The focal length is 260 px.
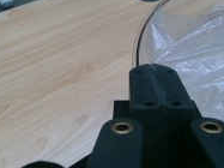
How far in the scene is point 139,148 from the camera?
6.4cm

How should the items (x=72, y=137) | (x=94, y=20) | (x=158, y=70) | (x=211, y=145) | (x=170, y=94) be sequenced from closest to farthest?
(x=211, y=145), (x=170, y=94), (x=158, y=70), (x=72, y=137), (x=94, y=20)

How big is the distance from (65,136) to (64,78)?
7.9 cm

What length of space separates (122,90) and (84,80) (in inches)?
1.95

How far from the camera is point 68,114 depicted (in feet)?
0.972

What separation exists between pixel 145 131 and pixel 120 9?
36.1cm

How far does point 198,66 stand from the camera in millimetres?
138

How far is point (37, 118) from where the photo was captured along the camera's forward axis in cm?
29.4

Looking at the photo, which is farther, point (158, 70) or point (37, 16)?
point (37, 16)

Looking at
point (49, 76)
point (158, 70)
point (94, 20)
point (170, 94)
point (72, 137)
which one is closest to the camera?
point (170, 94)

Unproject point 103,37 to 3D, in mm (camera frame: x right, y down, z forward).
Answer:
(-12, -66, 373)

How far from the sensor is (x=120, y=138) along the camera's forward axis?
0.068 metres

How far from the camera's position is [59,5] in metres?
0.422

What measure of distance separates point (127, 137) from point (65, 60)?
289 mm

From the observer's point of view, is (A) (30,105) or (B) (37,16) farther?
(B) (37,16)

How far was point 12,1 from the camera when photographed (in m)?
1.471

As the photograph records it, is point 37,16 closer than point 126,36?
No

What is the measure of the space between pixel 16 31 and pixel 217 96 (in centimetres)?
32.6

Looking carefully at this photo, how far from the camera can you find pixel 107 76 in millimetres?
329

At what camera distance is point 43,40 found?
37.2 centimetres

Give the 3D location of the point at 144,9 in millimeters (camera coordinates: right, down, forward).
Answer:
(53, -121, 414)

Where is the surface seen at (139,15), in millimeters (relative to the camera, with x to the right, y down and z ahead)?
(44, -109, 404)

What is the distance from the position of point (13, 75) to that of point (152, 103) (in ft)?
0.939
